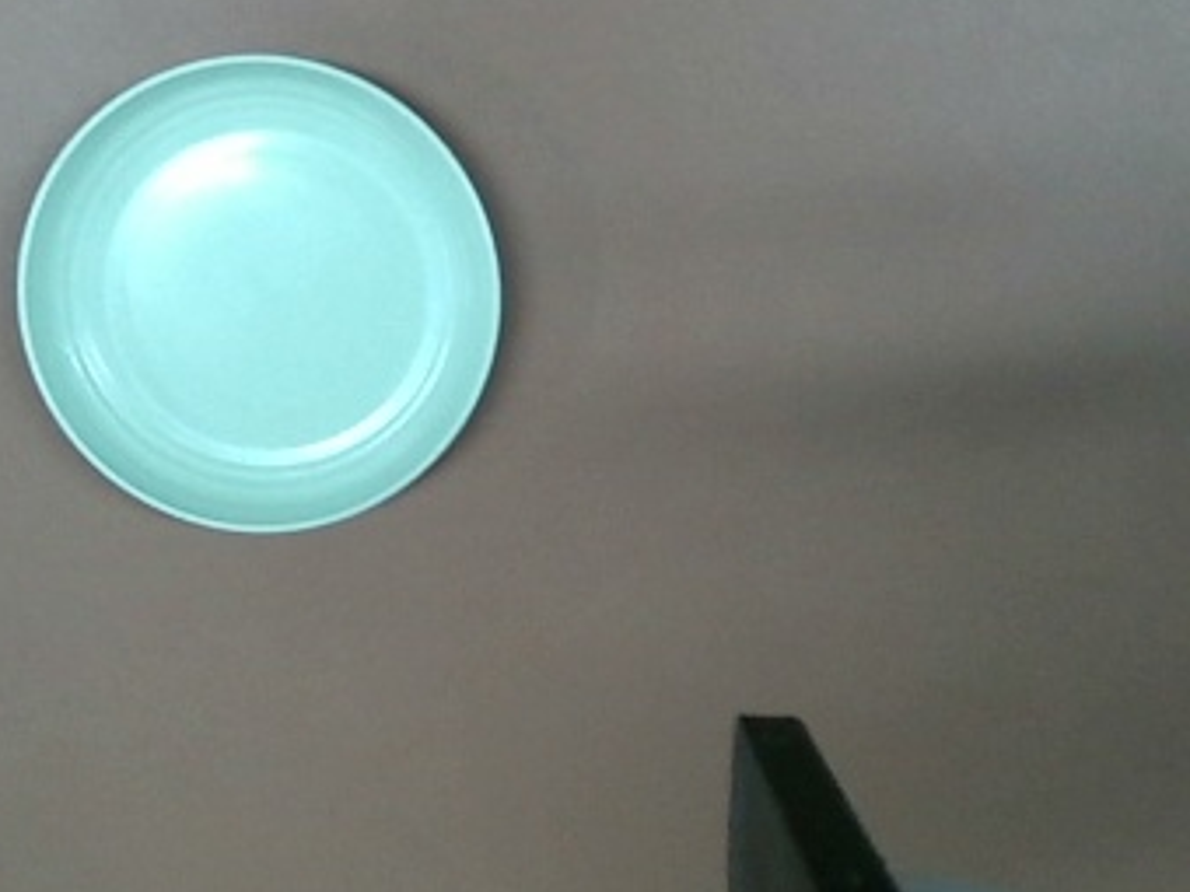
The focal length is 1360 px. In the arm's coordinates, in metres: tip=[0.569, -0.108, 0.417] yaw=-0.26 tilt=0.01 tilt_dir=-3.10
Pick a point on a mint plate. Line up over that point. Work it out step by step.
Mint plate: pixel (260, 292)
Spot straight below the gripper: (407, 327)
Error right in the picture ≈ -0.062 m
Error up in the picture ≈ 0.017 m
Picture right, in the arm's axes = (cos(yaw), sin(yaw)) = (cos(-0.26), sin(-0.26)) = (0.966, -0.257)
Picture up, in the arm's axes = (-sin(yaw), cos(yaw)) = (0.257, 0.966)
Move = error right · picture right + error up · picture up = -0.062 · (0.966, -0.257) + 0.017 · (0.257, 0.966) = (-0.056, 0.032) m
Target = tip + move = (0.569, -0.108) + (-0.056, 0.032) = (0.513, -0.076) m
Distance to move = √((-0.056)² + 0.032²) = 0.064 m
Lined up already (within 0.02 m)? 0.064 ≥ 0.02, so no
